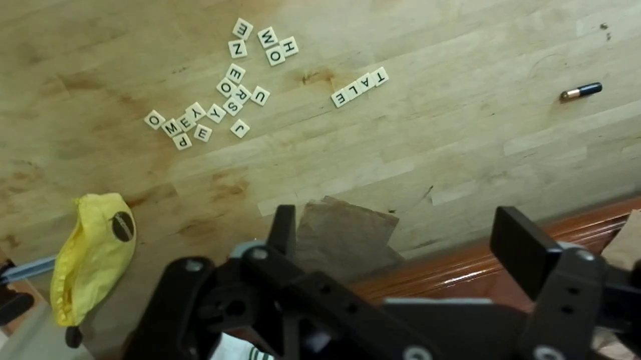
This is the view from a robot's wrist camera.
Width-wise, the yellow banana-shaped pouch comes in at 0.094 meters.
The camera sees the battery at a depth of 0.498 meters.
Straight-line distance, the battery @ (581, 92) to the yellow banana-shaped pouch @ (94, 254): 0.680 meters.
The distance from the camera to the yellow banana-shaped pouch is 0.476 meters.
